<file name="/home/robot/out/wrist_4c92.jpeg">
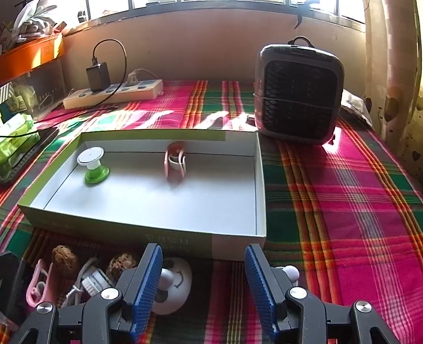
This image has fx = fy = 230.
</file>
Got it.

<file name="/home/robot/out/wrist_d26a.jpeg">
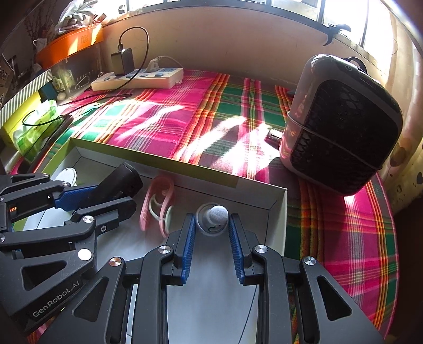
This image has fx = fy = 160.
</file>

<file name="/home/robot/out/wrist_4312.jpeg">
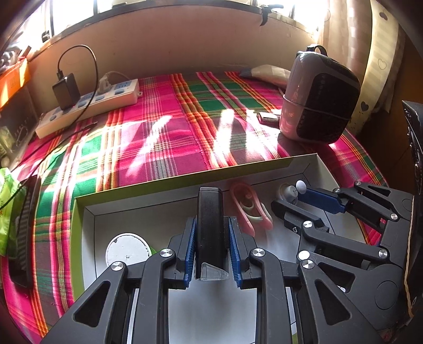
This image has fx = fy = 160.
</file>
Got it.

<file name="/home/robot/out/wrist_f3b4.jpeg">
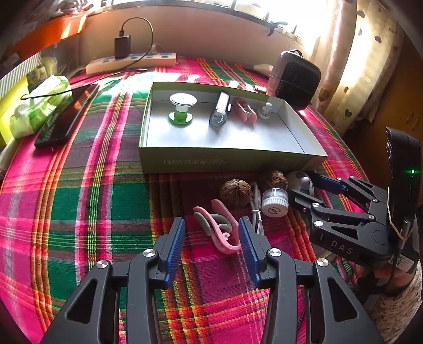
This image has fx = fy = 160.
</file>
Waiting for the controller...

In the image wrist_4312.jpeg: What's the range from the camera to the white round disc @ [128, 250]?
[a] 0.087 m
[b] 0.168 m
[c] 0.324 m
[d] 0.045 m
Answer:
a
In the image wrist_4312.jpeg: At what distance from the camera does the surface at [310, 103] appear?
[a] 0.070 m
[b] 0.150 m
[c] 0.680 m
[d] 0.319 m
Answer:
b
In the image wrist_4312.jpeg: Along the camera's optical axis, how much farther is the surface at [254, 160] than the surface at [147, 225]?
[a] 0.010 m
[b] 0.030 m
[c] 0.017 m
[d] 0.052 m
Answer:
d
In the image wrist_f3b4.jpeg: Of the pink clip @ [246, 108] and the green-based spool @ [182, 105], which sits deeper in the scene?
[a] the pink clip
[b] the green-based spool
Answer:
a
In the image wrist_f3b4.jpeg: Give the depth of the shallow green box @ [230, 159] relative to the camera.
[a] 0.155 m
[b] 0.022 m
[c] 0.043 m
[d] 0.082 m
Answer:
a
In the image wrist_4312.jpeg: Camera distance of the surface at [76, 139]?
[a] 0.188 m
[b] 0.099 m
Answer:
a
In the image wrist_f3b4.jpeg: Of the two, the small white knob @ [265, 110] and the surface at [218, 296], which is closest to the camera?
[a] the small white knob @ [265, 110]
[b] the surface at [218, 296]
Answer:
b
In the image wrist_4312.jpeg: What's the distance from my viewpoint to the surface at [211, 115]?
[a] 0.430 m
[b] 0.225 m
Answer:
b
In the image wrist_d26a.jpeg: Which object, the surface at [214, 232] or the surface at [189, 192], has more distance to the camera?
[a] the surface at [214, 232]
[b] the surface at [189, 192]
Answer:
b
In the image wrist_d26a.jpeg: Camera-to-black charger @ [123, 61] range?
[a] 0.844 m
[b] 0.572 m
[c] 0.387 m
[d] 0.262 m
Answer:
d
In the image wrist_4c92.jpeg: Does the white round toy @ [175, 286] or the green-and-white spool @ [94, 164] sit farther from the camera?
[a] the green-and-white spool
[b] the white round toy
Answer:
a
